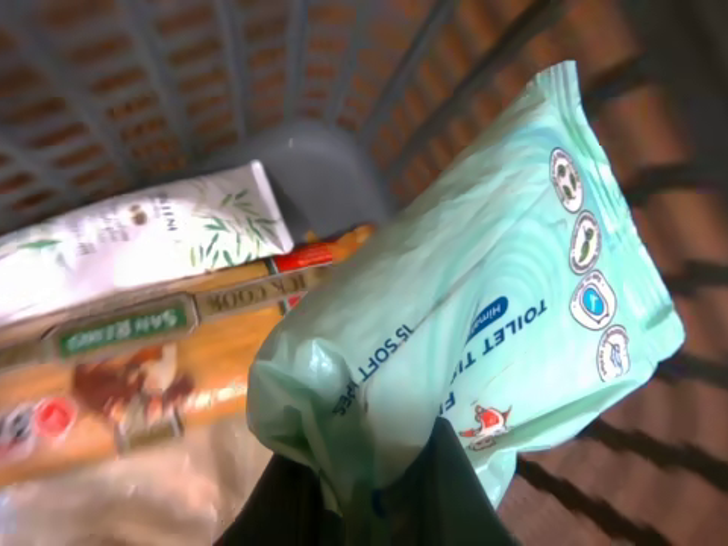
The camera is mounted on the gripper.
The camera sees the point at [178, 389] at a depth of 271 millimetres.
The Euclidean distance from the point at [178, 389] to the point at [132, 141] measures 135 millimetres.
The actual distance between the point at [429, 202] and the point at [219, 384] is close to 218 millimetres.
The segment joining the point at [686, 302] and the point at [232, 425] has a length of 240 millimetres.
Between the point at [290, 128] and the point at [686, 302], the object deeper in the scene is the point at [290, 128].
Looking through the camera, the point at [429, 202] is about 98 millimetres away.
